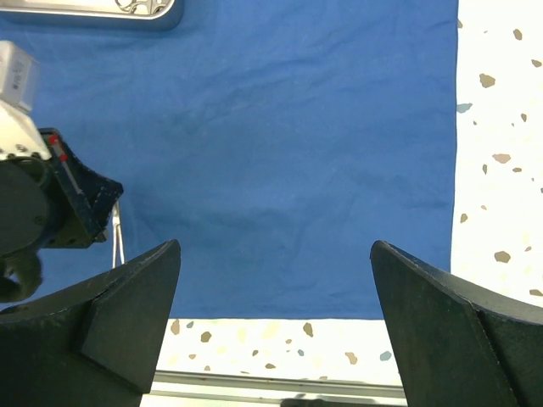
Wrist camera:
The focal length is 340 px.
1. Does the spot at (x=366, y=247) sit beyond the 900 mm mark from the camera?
Nope
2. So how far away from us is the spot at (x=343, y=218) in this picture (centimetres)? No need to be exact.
The depth is 39 cm.
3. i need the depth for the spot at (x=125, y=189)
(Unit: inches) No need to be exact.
It's 16 in away.
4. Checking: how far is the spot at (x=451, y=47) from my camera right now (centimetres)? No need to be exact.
Estimated at 37 cm.
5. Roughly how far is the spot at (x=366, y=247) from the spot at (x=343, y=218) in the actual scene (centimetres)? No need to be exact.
Around 4 cm.
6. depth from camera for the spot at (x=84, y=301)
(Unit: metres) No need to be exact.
About 0.08 m.
